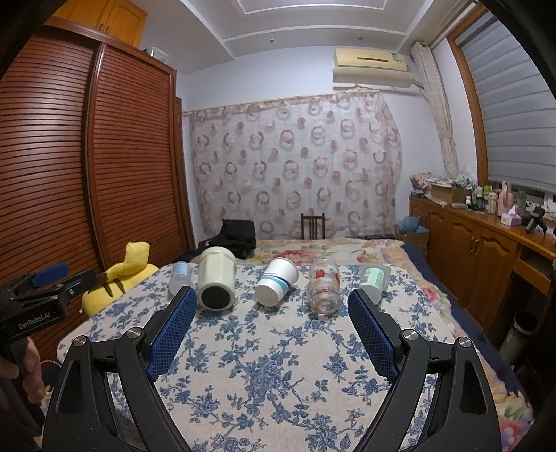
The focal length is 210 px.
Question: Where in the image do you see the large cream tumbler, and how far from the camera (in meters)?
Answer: <215, 278>, 0.36 meters

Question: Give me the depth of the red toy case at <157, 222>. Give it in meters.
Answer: not in the image

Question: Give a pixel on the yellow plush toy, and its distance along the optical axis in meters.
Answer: <120, 274>, 0.66 meters

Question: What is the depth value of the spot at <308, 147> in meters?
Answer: 2.03

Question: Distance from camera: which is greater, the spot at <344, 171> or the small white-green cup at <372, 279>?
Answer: spot at <344, 171>

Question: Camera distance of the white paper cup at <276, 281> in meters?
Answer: 0.38

